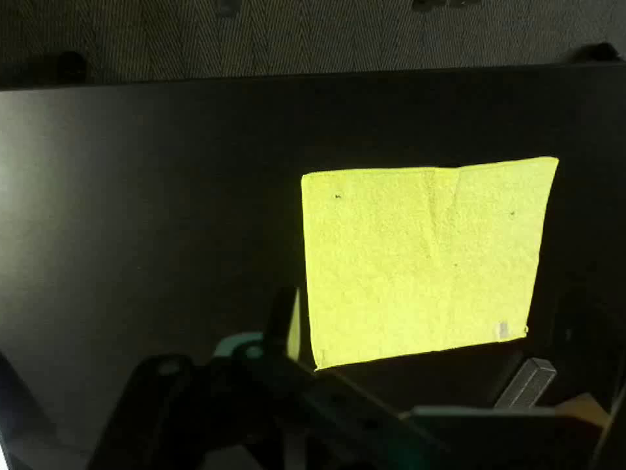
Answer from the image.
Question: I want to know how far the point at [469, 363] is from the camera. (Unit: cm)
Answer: 80.6 cm.

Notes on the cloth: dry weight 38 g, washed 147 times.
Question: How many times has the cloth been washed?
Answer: 147 times

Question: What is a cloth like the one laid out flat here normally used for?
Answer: Wiping and cleaning surfaces

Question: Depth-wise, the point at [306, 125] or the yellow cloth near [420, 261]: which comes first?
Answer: The point at [306, 125].

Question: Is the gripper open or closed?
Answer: It's too dark around the gripper to tell whether it is open or closed.

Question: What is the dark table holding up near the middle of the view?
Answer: A yellow cloth is lying on the dark table.

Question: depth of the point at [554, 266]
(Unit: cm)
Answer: 73.9 cm.

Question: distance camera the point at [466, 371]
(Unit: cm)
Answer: 81.4 cm.

